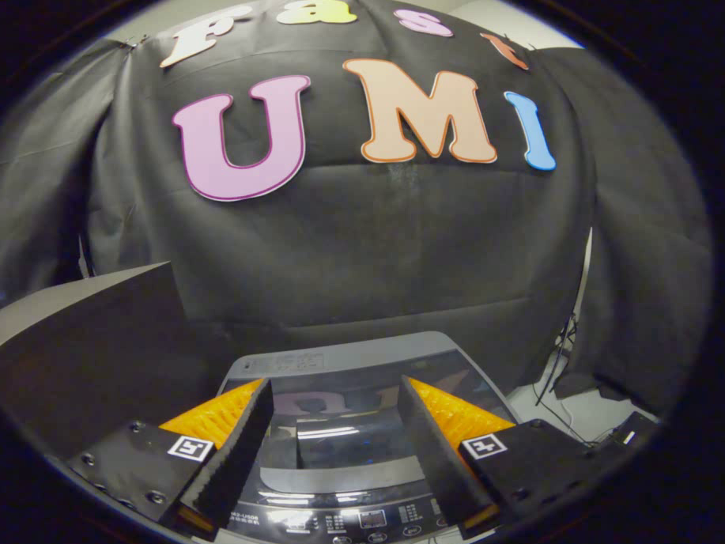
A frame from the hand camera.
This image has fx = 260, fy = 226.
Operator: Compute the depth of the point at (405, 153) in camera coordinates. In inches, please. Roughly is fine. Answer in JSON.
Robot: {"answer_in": 18}
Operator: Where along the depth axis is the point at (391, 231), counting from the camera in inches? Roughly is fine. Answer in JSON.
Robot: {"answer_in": 20}
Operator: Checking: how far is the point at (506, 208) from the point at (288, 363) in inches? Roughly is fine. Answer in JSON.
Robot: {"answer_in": 23}
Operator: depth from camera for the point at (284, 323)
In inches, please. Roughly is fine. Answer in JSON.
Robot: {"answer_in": 22}
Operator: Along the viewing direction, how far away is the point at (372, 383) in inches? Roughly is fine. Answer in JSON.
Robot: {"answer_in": 13}
